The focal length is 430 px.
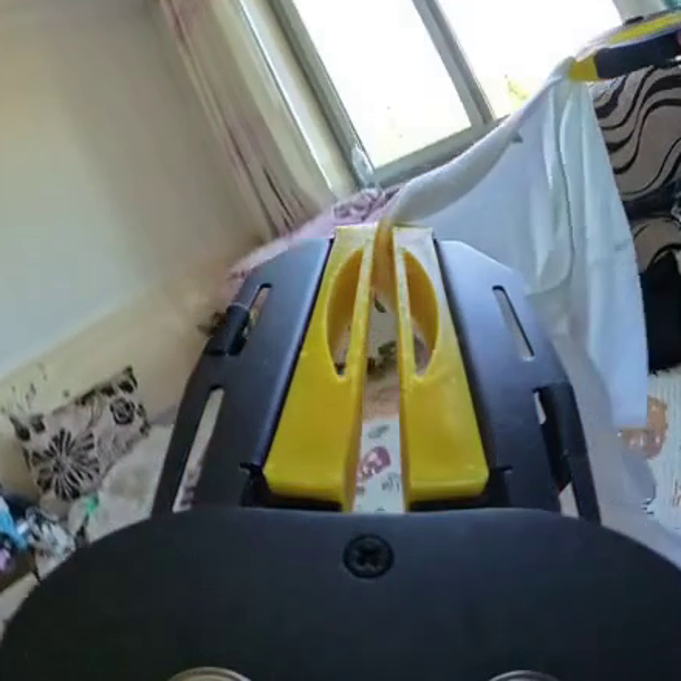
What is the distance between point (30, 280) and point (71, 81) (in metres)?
1.154

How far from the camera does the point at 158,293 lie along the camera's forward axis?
2.284 m

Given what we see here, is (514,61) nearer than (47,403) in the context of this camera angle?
Yes

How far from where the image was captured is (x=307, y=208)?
2089 millimetres

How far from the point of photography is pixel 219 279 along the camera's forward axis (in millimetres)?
2464

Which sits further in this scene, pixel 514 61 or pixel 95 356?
pixel 95 356

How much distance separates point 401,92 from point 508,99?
0.542 meters

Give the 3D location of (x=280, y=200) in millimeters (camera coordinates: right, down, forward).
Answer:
(-320, -716, 2178)

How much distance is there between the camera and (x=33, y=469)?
5.315 feet

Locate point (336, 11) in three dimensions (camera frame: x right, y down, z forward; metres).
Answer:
(-0.049, -1.606, 1.736)

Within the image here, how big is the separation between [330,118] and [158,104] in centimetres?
111.0

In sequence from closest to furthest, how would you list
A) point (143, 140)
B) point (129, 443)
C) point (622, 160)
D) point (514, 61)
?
point (622, 160)
point (514, 61)
point (129, 443)
point (143, 140)

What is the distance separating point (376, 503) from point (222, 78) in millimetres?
2110

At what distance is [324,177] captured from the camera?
2053 mm

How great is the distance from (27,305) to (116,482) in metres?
0.996

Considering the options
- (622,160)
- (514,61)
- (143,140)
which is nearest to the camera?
(622,160)

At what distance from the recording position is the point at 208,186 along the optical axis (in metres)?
2.455

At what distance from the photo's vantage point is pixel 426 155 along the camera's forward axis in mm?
1830

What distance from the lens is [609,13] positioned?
3.405 feet

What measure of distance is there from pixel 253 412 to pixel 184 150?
2701mm

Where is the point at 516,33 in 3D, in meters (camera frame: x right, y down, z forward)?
(0.689, -1.162, 1.304)

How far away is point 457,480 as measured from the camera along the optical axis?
0.068 m

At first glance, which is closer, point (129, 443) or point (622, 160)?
point (622, 160)
